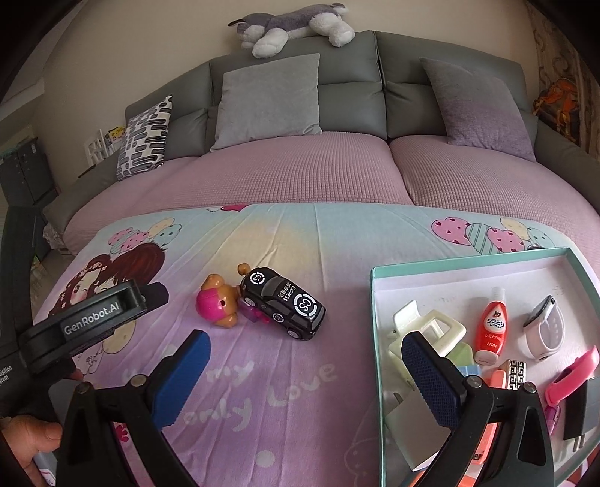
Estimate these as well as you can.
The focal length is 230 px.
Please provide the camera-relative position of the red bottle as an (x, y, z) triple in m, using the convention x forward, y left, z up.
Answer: (0.132, -0.147, -0.048)
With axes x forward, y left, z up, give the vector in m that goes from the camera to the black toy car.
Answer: (0.169, 0.014, -0.028)
